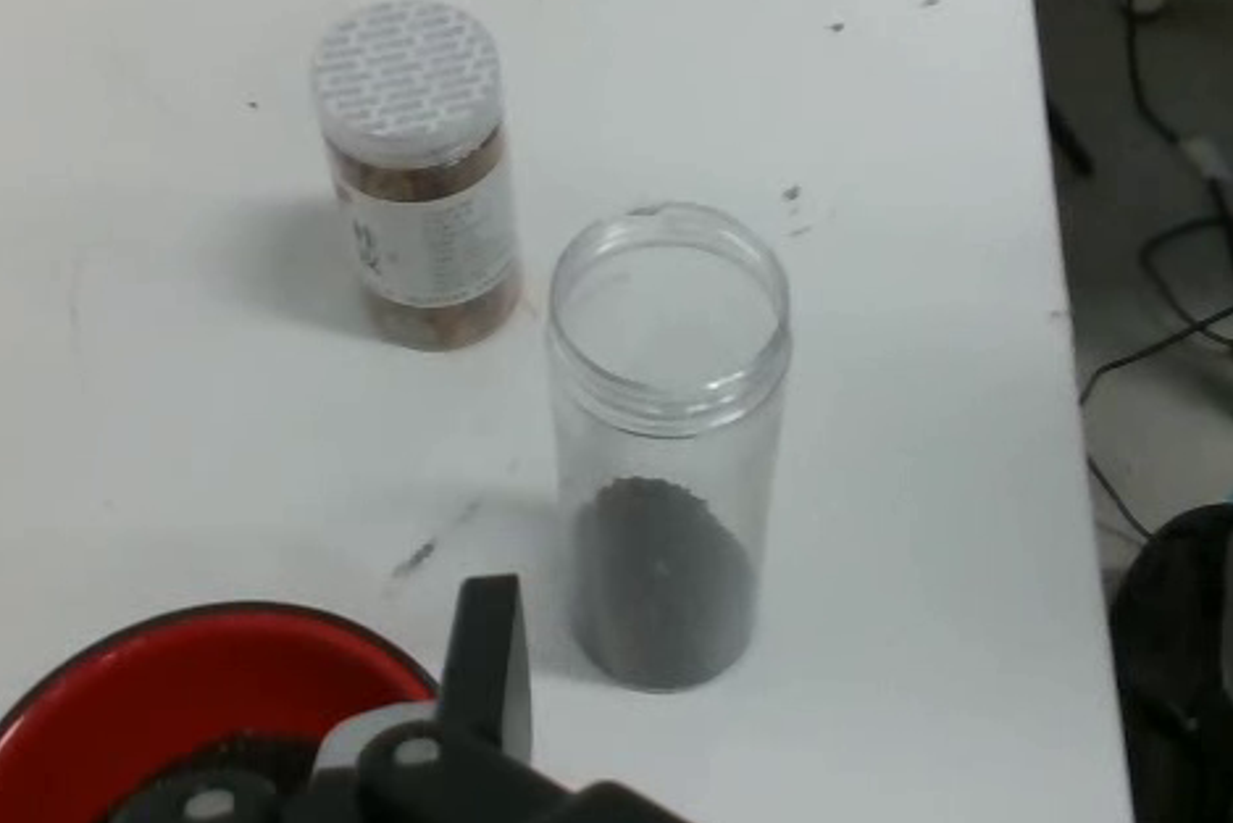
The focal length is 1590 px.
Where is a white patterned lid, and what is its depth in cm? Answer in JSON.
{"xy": [406, 74], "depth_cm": 52.3}
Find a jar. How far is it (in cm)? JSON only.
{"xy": [669, 298], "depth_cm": 39.7}
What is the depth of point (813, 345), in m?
0.605
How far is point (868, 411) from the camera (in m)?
0.588
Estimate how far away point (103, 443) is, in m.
0.584
